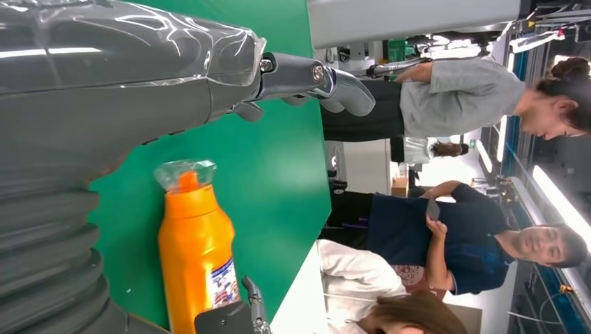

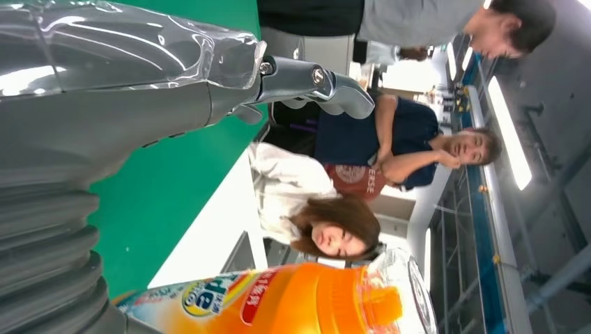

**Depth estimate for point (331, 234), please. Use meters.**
About 0.96 meters

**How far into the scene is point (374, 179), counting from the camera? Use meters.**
About 2.01 meters

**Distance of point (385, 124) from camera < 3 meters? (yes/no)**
Yes

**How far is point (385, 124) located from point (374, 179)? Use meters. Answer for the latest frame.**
About 0.74 meters

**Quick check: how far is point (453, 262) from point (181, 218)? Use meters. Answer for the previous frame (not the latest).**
About 1.31 meters

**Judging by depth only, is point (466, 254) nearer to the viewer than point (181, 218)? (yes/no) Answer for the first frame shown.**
No

